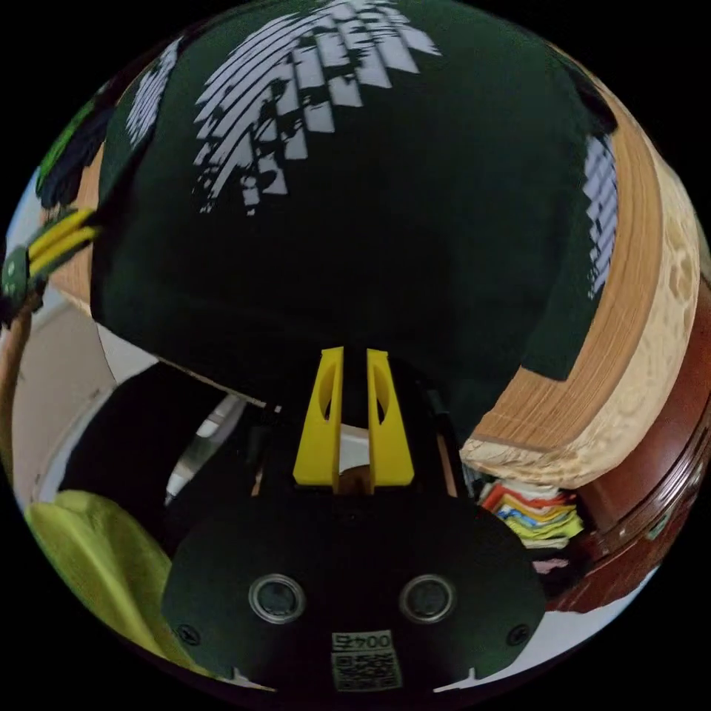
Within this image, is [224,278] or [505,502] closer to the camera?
[224,278]

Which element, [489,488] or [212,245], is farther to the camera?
[489,488]

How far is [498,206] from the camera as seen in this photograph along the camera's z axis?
0.421ft

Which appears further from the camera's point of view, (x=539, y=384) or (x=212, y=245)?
(x=539, y=384)

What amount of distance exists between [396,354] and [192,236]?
10.20 inches

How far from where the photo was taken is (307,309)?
19.3 centimetres

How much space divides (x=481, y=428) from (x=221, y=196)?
0.44m

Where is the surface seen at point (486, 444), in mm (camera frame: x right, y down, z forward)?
(217, 139, 288)

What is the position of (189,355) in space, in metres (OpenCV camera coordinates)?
(-0.223, -0.006, 0.222)

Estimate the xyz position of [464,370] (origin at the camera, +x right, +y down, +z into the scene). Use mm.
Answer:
(119, 12, 210)

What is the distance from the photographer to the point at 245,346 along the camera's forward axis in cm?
21.3

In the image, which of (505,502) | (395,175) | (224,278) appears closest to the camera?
(395,175)

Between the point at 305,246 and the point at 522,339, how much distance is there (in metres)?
0.24

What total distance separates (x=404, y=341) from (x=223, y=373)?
22.2 cm

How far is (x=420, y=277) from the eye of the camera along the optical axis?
0.17m

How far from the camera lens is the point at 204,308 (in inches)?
7.64

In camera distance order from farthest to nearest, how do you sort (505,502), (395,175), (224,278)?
(505,502)
(224,278)
(395,175)

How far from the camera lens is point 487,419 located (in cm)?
26.0

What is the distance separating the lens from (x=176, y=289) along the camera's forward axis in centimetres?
18.5

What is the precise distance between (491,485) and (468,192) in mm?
679

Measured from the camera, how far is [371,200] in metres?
0.14

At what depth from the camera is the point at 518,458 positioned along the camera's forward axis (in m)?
0.31

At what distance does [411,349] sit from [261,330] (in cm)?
15.8
